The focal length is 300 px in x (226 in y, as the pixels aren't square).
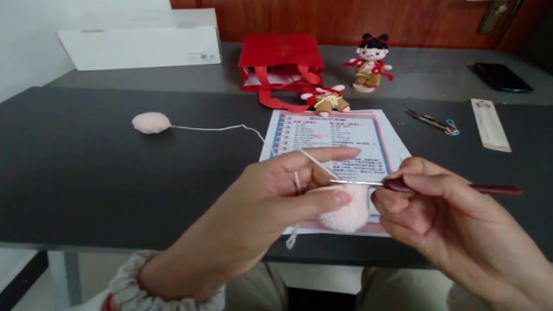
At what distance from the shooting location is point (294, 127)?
0.52 m

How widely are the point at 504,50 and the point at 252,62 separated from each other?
0.81 metres

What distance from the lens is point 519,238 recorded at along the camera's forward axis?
0.603 feet

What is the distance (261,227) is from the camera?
186 mm

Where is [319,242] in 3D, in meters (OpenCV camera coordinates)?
(0.048, 0.121, 0.355)

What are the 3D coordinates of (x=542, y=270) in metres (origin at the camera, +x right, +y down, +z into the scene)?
(0.151, 0.085, 0.184)

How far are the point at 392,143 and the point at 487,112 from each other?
0.790 feet

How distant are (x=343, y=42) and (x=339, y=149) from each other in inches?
33.21

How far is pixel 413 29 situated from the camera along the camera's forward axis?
2.697 ft

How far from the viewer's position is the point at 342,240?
34.8cm

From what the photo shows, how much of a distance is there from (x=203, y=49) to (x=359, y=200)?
0.68m

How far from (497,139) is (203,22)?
0.72m

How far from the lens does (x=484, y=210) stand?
18.4cm

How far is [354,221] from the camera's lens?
214mm

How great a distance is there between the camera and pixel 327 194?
0.20m

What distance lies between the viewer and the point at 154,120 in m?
0.50

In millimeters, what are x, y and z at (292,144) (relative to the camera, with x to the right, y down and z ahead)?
(27, -25, 488)

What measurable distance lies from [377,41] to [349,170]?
350mm
